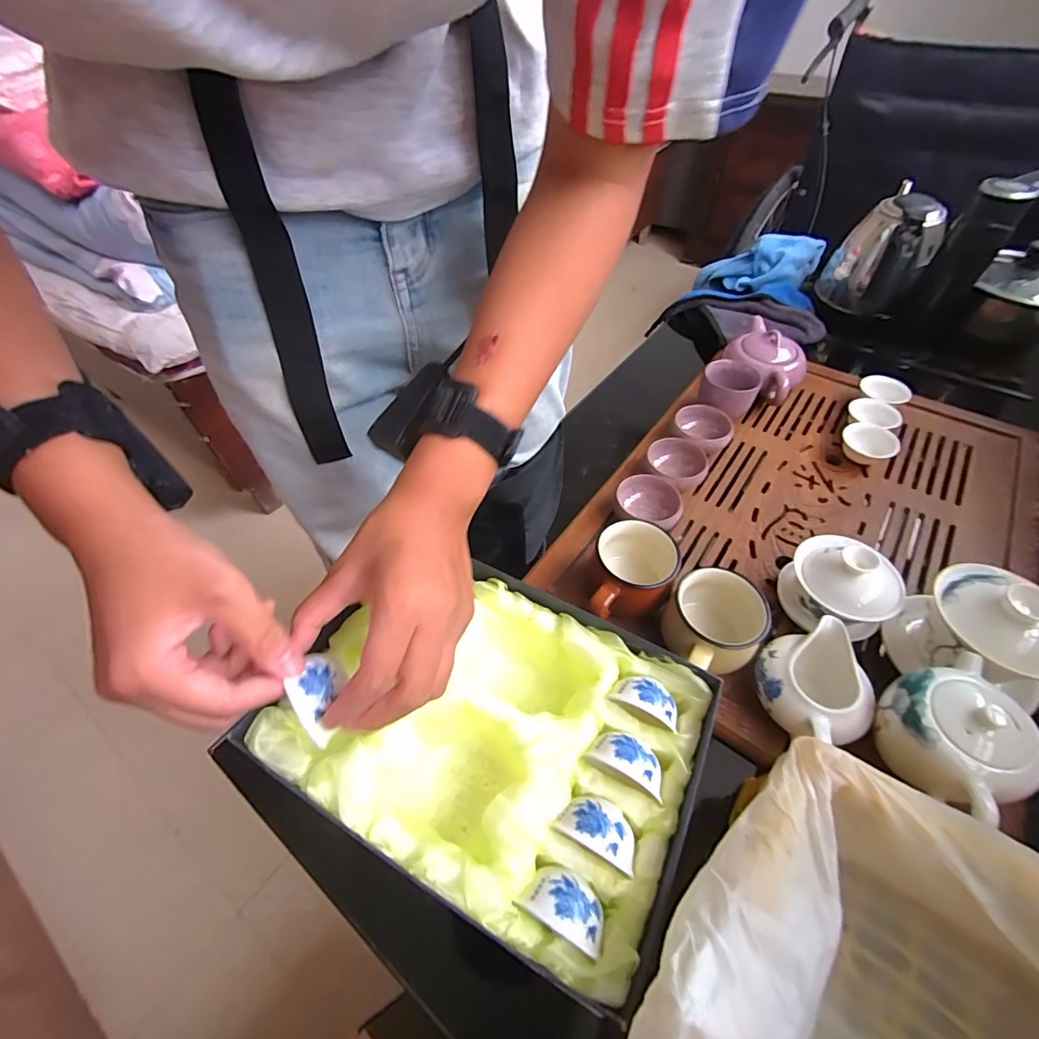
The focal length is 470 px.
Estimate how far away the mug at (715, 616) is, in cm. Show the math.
Opposite edges: (672, 590), (764, 641)
Physical size: about 8.3 cm
Size in the image = sqrt((764 - 672)^2 + (641 - 590)^2) = 105 px
Distance from the camera = focal length * physical size / size in the image = 470 * 8.3 / 105 = 37.2 cm
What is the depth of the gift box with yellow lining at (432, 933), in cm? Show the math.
Opposite edges: (253, 712), (528, 1038)
Physical size: about 29.1 cm
Size in the image = sqrt((528 - 253)^2 + (1038 - 712)^2) = 426 px
Distance from the camera = focal length * physical size / size in the image = 470 * 29.1 / 426 = 32.1 cm
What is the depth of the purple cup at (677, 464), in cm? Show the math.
Opposite edges: (651, 444), (704, 479)
Physical size: about 7.0 cm
Size in the image = sqrt((704 - 651)^2 + (479 - 444)^2) = 64 px
Distance from the camera = focal length * physical size / size in the image = 470 * 7.0 / 64 = 51.4 cm
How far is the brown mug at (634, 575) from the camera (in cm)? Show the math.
Opposite edges: (634, 520), (634, 618)
Physical size: about 8.4 cm
Size in the image = 618 - 520 = 98 px
Distance from the camera = focal length * physical size / size in the image = 470 * 8.4 / 98 = 40.3 cm
